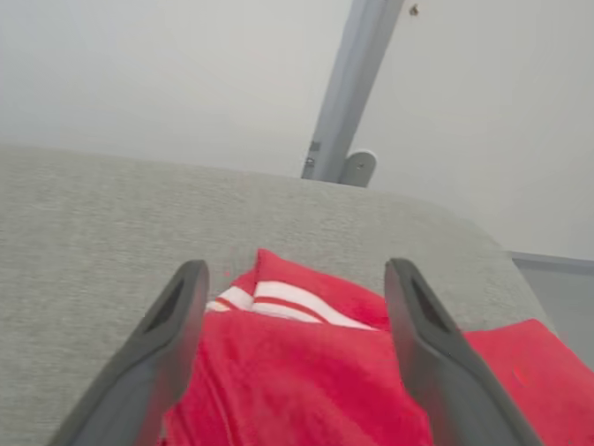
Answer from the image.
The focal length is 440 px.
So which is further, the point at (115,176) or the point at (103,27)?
point at (103,27)
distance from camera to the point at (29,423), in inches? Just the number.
7.3
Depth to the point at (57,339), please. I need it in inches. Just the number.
8.4
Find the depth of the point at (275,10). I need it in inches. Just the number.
16.7
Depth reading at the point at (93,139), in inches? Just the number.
18.5
